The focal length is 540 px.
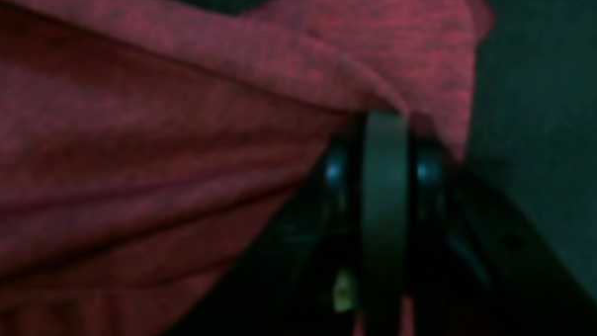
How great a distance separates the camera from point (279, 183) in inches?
4.93

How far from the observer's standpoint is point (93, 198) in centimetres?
13.1

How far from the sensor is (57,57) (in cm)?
12.9

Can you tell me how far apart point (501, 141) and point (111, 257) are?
3.95 inches

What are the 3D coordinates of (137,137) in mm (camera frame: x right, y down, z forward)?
(-34, -6, 127)

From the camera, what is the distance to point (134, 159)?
13.0cm

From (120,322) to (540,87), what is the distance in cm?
12.0

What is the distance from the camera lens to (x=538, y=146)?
0.449 ft

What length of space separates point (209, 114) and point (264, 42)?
0.020 m

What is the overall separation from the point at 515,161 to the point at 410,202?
60 mm

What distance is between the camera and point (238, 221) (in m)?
0.130

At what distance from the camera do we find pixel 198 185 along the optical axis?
5.04 inches

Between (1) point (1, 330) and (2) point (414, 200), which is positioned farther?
(1) point (1, 330)

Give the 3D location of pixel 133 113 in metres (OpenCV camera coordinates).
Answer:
(-0.035, -0.012, 0.127)

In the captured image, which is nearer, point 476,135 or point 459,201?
point 459,201

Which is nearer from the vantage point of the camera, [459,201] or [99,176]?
[459,201]

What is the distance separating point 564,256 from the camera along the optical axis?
0.140 metres

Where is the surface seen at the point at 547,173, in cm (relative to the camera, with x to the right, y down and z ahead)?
(6.7, 0.1, 13.8)

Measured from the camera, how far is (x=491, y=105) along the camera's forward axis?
0.136m

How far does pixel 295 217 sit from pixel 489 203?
0.031 m
